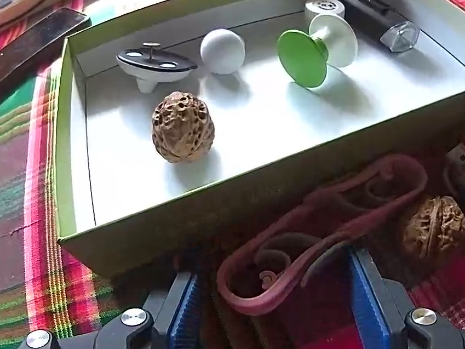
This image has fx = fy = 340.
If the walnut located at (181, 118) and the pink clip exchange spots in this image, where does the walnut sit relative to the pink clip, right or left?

right

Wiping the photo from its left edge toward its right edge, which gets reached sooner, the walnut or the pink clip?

the walnut

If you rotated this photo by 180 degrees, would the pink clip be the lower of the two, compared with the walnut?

no

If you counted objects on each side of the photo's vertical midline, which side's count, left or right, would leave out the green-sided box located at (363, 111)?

left

